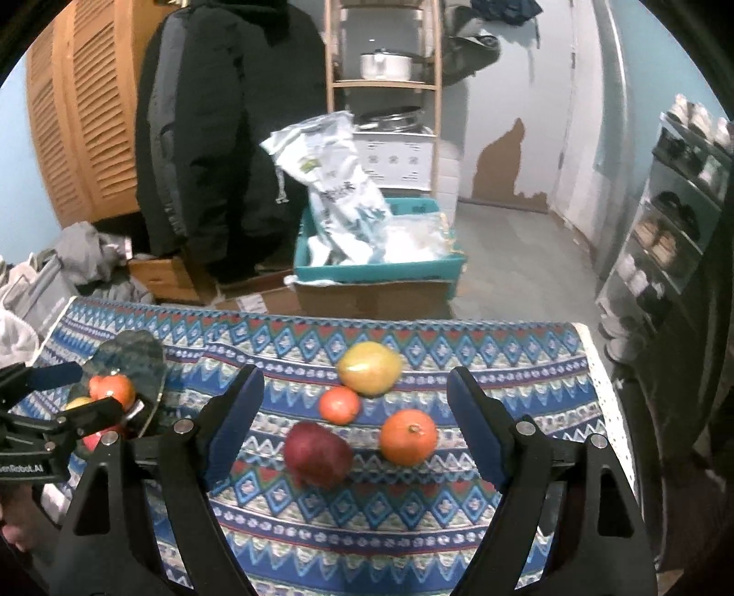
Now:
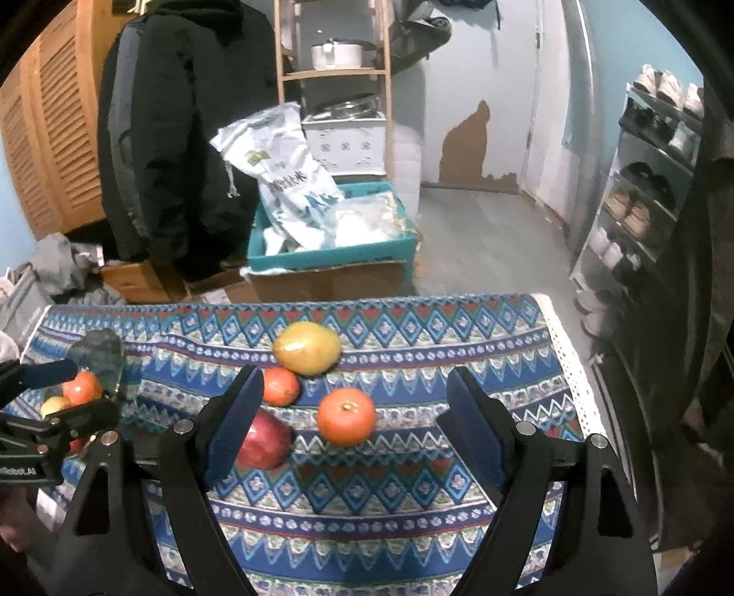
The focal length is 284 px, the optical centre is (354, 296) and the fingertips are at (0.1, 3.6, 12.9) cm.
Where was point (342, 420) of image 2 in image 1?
[406, 441]
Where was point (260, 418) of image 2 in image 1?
[315, 434]
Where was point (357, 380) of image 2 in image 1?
[414, 400]
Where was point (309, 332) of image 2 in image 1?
[375, 352]
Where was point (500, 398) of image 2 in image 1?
[543, 421]
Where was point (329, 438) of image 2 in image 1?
[388, 458]
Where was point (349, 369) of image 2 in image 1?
[406, 389]
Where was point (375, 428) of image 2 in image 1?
[432, 449]
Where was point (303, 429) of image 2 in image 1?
[362, 448]
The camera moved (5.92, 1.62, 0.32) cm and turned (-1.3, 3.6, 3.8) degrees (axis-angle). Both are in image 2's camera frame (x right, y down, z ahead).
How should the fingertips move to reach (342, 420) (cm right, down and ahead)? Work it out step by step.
In image 1: (406, 441)
Lens distortion: too large to triangulate
Estimated depth ≈ 25.7 cm
Right of the camera ≈ -1.2 cm
Down from the camera ≈ 12.0 cm
From the fingertips = (right, down, depth) - fingertips = (-1.2, 12.0, 25.7) - (0.1, 3.6, 12.9) = (-1.3, 8.4, 12.8) cm
If I closed now, would that point be between the fingertips? no
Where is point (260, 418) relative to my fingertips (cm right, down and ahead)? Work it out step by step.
In image 1: (315, 434)
Lens distortion: too large to triangulate
Estimated depth ≈ 24.4 cm
Right of the camera ≈ -9.0 cm
Down from the camera ≈ 11.7 cm
From the fingertips = (right, down, depth) - fingertips = (-9.0, 11.7, 24.4) - (0.1, 3.6, 12.9) = (-9.1, 8.1, 11.5) cm
If I closed now, would that point be between the fingertips? no
